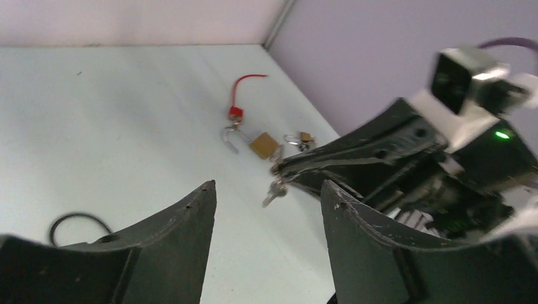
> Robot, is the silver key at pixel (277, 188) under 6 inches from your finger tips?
yep
